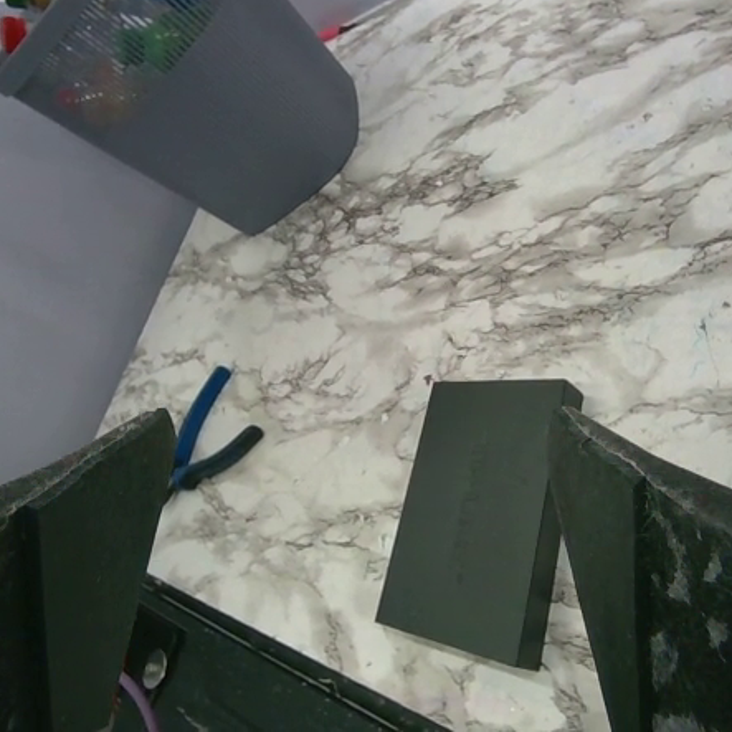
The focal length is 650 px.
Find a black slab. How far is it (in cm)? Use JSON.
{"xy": [478, 541], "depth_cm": 36.9}
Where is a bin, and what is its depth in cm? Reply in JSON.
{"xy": [172, 55], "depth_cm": 57.1}
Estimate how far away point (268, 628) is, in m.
0.48
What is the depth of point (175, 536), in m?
0.61
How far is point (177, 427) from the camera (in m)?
0.68
